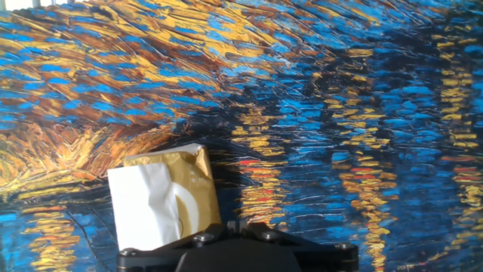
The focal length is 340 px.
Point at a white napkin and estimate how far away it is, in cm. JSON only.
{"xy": [145, 206], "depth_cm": 34.1}
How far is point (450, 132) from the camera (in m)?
0.455
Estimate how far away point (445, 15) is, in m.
0.458
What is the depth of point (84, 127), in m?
0.411
